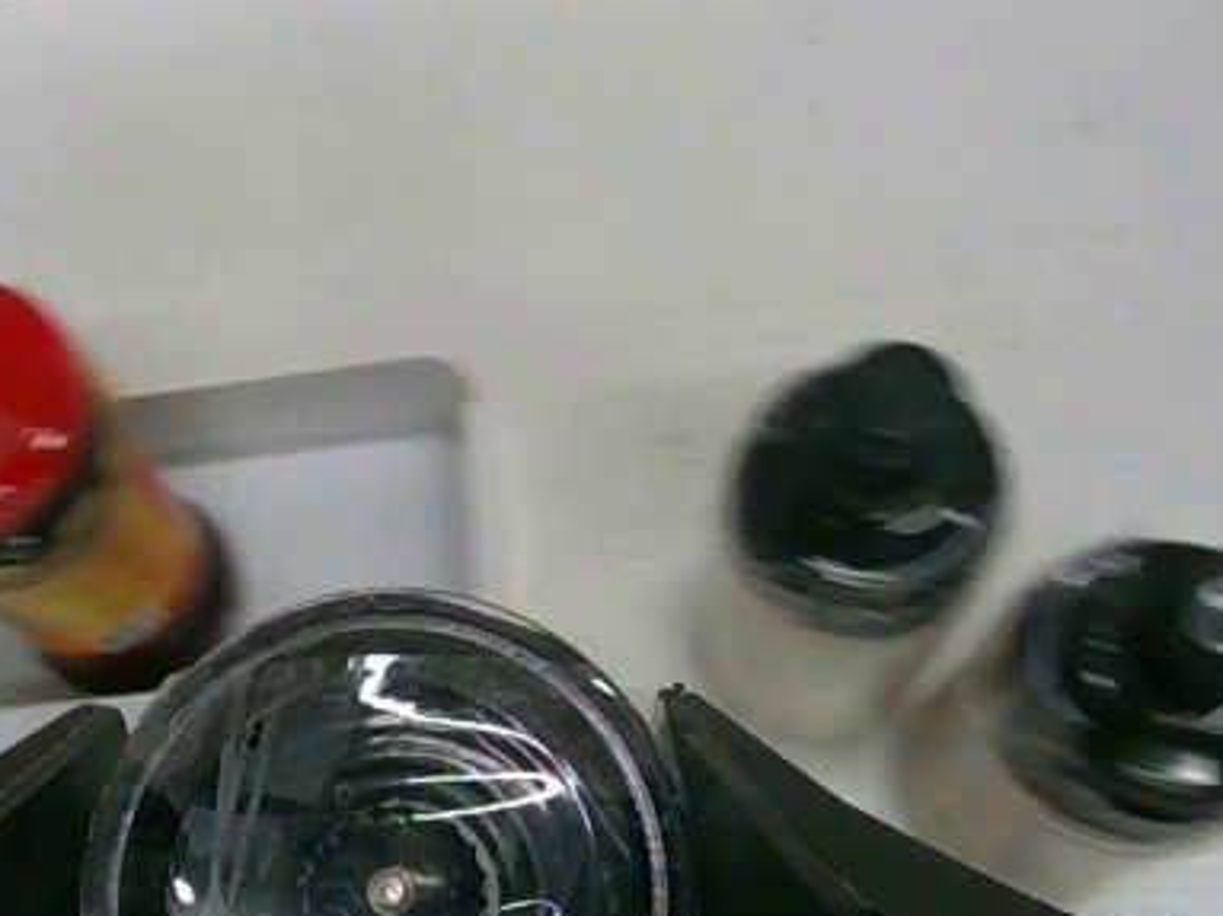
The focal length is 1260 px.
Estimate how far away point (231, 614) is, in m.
0.379
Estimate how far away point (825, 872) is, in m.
0.091
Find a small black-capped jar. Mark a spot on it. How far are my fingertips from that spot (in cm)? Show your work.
Where the fingertips would meet: at (388, 729), depth ~ 14.9 cm
Small black-capped jar: at (866, 489), depth ~ 24.6 cm
Ahead = object depth - fingertip depth = 24.6 - 14.9 = 9.7 cm
Right of the fingertips ~ 9.0 cm
Down from the fingertips ~ -3.4 cm
Distance = sqrt(ahead**2 + right**2 + down**2) = sqrt(9.7**2 + 9.0**2 + (-3.4)**2) = 13.7 cm
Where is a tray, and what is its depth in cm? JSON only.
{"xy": [336, 473], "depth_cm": 40.4}
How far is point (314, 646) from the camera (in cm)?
13.4
